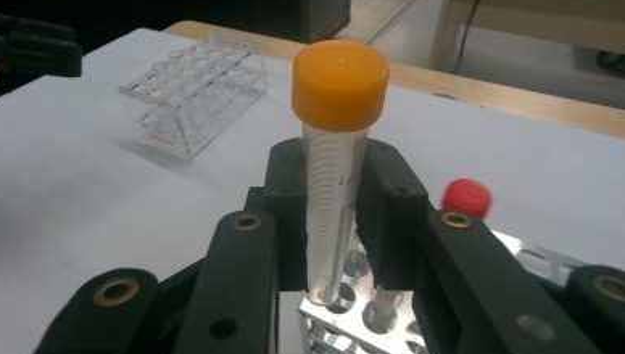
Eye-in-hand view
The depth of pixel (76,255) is 30.1 centimetres.
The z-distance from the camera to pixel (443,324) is 7.0 centimetres.
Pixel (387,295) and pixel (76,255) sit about 26.9 centimetres from each other.
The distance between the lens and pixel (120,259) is 29.7 centimetres.
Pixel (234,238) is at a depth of 6.6 centimetres.
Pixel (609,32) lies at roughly 125.1 centimetres from the camera.
